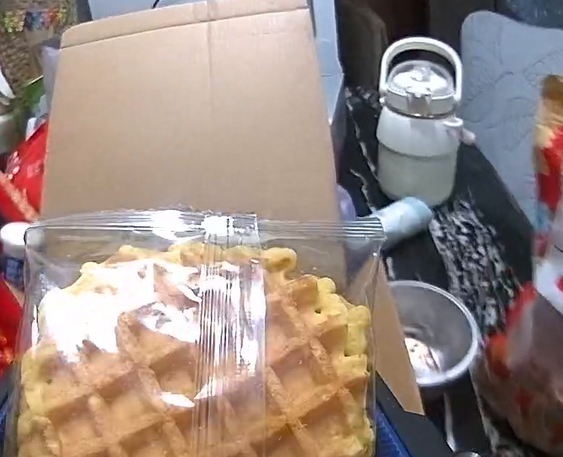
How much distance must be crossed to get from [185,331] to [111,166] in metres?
0.267

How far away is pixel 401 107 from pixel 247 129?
0.221 metres

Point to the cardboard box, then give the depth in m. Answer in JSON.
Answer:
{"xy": [193, 105], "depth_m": 0.342}

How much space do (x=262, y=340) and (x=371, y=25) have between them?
978 millimetres

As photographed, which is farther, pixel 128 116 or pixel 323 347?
pixel 128 116

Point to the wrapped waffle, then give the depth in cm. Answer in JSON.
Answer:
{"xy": [193, 411], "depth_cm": 8.9}

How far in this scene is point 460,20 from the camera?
2.923 meters

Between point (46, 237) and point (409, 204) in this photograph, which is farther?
point (409, 204)

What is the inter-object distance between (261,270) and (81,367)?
0.048 m

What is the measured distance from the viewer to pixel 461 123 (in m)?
0.475

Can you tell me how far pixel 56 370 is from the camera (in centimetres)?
9.0

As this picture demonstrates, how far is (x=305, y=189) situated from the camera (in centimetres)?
32.7

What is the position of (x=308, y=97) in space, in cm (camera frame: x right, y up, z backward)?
(2.3, 9.9, -34.1)

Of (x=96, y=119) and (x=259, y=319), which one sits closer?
(x=259, y=319)

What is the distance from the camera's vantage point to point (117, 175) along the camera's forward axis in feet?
1.086

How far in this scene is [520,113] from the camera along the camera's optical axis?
0.625 metres

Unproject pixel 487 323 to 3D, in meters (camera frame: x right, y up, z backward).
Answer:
(0.193, -0.084, -0.388)

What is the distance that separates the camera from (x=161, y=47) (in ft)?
1.170

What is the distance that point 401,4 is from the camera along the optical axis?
332.3 centimetres
